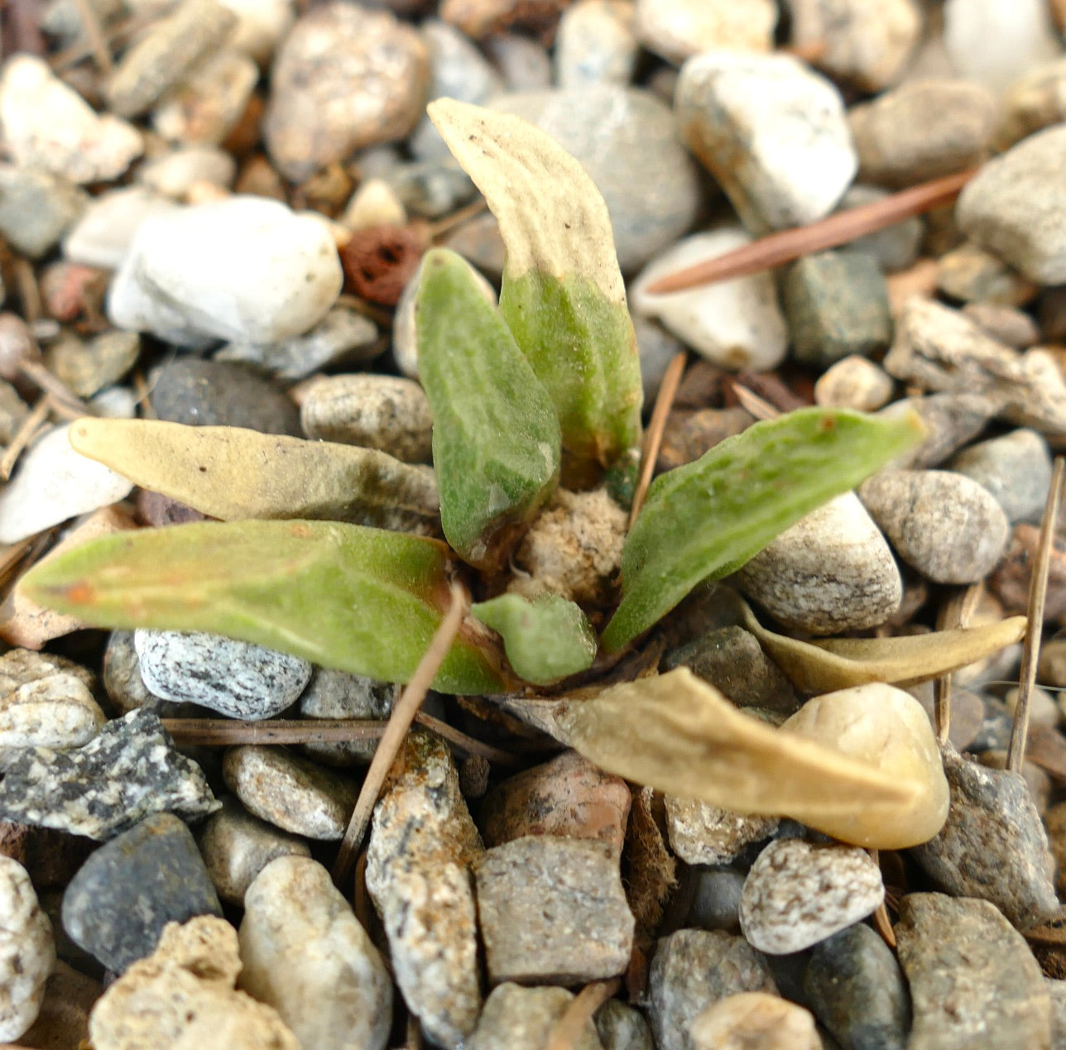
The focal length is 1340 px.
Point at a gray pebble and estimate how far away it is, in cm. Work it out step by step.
Position in the image: (621, 160)
Edges: (562, 89), (684, 232)
Size in the image = sqrt((684 - 562)^2 + (232 - 89)^2) = 188 px
Physical size: about 2.1 cm
Depth = focal length * physical size / size in the image = 1340 * 2.1 / 188 = 15.0 cm
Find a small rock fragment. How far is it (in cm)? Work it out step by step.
Position in the image: (226, 274)
Edges: (111, 287), (338, 261)
Size in the image = sqrt((338 - 111)^2 + (287 - 261)^2) = 228 px
Physical size: about 2.3 cm
Depth = focal length * physical size / size in the image = 1340 * 2.3 / 228 = 13.5 cm
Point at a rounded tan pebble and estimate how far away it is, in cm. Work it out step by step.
Position in the image: (371, 414)
Edges: (305, 400), (432, 428)
Size in the image = sqrt((432 - 305)^2 + (428 - 400)^2) = 130 px
Physical size: about 1.3 cm
Depth = focal length * physical size / size in the image = 1340 * 1.3 / 130 = 13.4 cm
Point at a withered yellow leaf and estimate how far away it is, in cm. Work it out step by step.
Position in the image: (759, 760)
Edges: (545, 712), (944, 808)
Size in the image = sqrt((944 - 545)^2 + (808 - 712)^2) = 410 px
Physical size: about 2.9 cm
Depth = focal length * physical size / size in the image = 1340 * 2.9 / 410 = 9.5 cm
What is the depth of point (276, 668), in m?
0.12
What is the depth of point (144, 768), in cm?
11.1
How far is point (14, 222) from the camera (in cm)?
15.1
